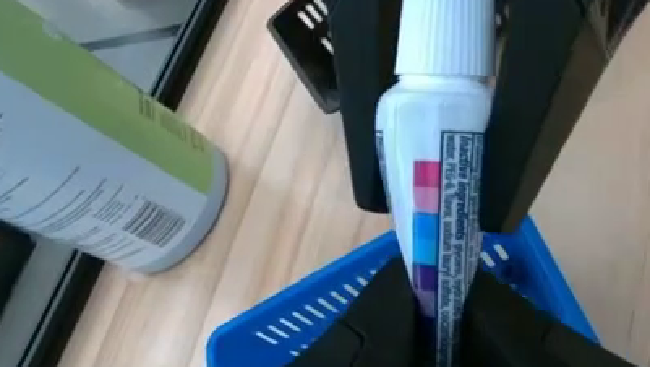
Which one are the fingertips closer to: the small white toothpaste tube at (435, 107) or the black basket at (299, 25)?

The small white toothpaste tube.

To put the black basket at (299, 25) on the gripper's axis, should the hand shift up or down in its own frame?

Up.

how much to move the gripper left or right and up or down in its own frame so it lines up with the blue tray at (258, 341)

Left: 6.9 cm, then down: 9.3 cm.

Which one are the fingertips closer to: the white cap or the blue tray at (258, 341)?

The white cap.

